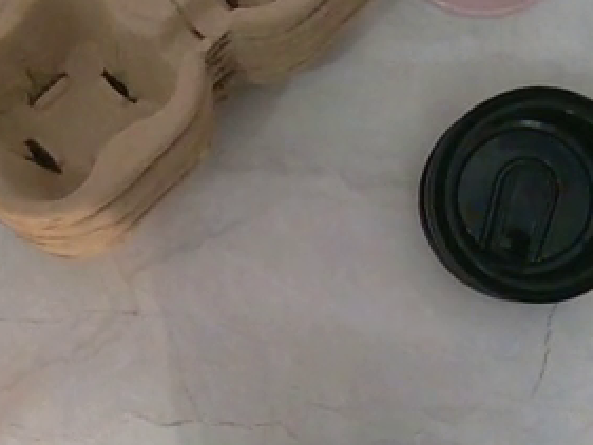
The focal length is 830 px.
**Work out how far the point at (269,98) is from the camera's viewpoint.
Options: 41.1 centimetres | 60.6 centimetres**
41.1 centimetres

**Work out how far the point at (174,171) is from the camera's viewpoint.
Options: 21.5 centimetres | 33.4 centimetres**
33.4 centimetres

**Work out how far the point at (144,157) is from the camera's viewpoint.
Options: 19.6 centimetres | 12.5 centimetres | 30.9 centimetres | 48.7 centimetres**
30.9 centimetres

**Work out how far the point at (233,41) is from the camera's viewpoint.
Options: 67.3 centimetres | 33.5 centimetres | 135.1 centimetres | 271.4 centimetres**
33.5 centimetres

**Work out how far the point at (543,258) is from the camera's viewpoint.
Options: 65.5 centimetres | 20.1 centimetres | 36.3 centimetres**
36.3 centimetres

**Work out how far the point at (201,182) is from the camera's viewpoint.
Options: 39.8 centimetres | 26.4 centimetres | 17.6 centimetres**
39.8 centimetres

